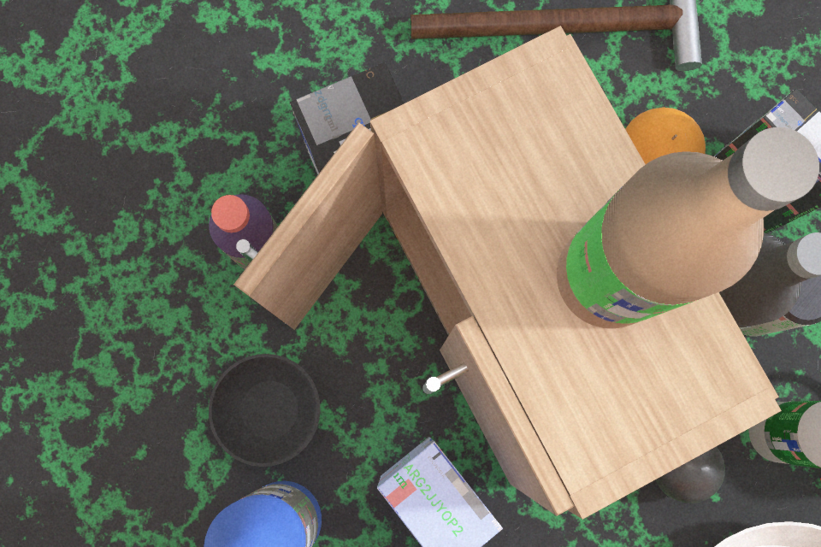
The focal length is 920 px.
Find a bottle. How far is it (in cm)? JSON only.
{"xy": [240, 225], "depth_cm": 77.6}
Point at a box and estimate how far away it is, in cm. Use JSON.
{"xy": [436, 500], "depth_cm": 76.2}
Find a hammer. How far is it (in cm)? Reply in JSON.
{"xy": [573, 23], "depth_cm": 95.9}
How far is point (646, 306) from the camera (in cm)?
52.3
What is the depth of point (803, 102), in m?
0.791
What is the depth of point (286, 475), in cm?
91.1
